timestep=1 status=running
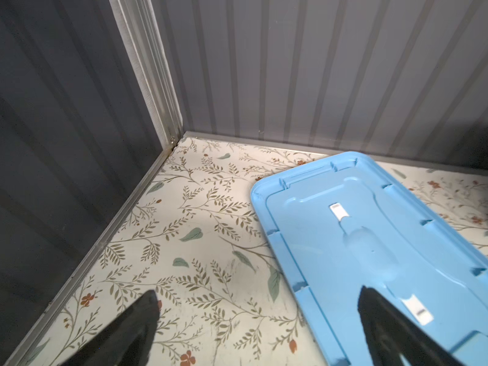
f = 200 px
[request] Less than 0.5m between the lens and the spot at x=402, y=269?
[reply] yes
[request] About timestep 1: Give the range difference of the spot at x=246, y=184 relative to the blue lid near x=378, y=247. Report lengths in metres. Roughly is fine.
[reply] approx. 0.09m
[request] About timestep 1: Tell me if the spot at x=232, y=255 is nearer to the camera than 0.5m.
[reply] yes
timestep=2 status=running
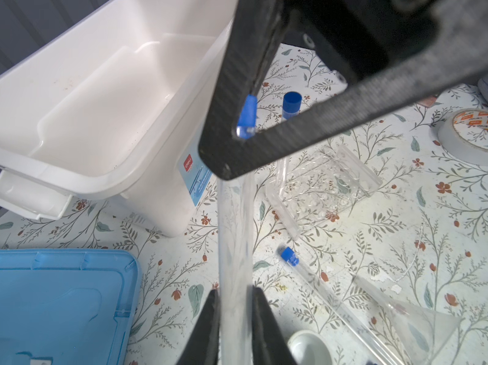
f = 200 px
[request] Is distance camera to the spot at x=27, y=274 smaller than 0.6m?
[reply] yes
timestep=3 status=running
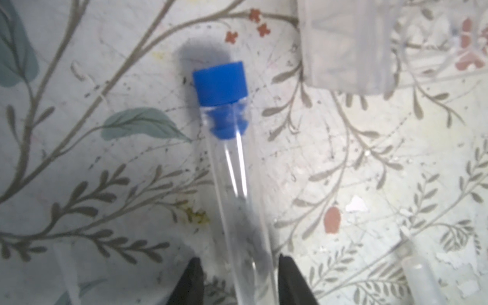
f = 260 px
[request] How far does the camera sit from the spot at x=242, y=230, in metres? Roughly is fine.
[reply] approx. 0.10m
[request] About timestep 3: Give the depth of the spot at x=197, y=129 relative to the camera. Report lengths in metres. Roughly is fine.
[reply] approx. 0.09m
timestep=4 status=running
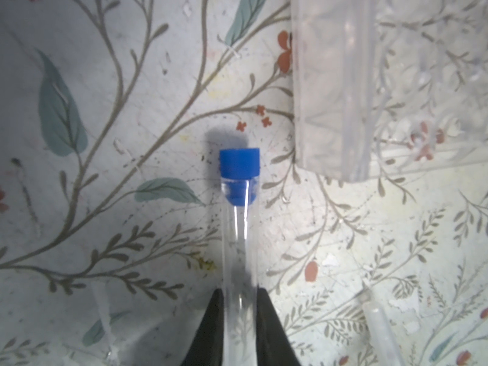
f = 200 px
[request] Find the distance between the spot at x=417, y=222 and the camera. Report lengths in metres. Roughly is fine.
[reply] approx. 0.11m
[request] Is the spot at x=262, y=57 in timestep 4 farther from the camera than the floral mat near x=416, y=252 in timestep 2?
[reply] no
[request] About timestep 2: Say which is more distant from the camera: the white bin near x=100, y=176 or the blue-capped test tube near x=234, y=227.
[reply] the white bin
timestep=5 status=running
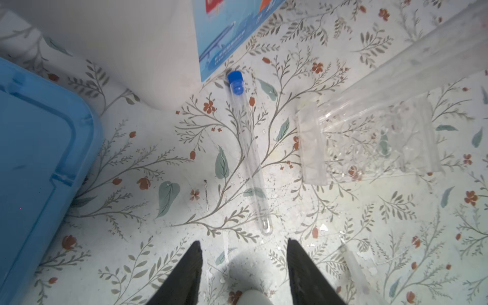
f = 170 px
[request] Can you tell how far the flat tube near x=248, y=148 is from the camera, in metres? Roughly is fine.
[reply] approx. 0.19m
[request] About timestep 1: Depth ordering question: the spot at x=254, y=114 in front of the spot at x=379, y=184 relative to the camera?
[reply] no
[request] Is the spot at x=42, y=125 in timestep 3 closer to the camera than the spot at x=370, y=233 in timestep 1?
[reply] yes
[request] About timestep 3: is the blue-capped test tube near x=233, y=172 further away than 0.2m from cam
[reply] no
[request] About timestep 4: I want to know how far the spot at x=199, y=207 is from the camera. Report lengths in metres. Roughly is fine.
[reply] approx. 0.09m
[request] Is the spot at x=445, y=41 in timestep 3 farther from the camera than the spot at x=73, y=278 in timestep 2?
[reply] no
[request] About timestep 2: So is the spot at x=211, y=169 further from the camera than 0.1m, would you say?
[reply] no
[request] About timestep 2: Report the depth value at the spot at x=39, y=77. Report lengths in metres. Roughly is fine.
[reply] approx. 0.24m
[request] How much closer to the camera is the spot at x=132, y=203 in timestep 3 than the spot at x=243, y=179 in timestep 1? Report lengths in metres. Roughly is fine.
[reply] 0.28m
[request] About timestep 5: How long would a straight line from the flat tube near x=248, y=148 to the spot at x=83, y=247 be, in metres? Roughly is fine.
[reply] approx. 0.18m
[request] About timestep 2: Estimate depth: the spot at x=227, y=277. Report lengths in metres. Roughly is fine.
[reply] approx. 0.09m
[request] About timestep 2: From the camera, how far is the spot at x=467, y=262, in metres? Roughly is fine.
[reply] approx. 0.26m
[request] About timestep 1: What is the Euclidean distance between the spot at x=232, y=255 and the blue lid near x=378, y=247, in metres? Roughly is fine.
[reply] approx. 0.20m
